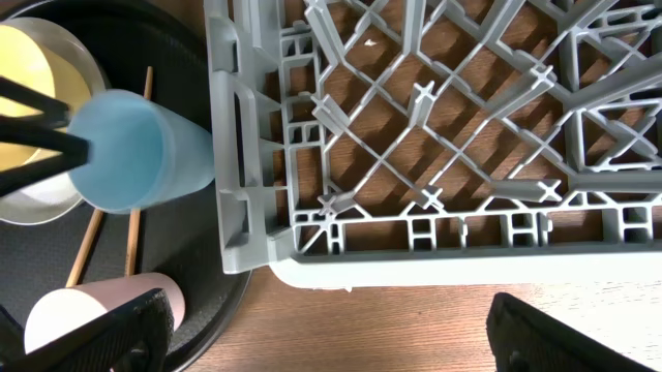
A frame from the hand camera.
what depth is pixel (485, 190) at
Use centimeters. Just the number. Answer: 24.9
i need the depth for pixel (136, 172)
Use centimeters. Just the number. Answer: 25.7
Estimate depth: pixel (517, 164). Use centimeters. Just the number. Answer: 23.1
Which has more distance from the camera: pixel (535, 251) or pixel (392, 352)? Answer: pixel (392, 352)
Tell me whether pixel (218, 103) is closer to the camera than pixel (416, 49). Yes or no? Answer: yes
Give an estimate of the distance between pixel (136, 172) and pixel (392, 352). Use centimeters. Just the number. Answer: 24.6
